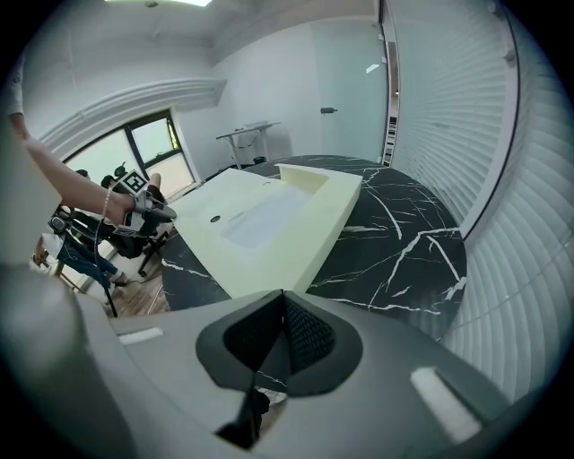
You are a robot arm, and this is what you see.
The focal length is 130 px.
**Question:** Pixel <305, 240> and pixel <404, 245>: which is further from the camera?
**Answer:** pixel <404, 245>

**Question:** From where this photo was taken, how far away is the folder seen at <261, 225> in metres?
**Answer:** about 0.266 metres

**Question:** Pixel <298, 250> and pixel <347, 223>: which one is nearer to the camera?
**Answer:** pixel <298, 250>

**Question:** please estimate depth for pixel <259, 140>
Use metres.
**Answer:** about 2.555 metres

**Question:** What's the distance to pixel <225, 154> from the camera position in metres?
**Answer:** about 3.026 metres

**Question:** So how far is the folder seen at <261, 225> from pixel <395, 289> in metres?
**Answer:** about 0.246 metres

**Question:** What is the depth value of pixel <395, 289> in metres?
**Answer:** about 0.145 metres

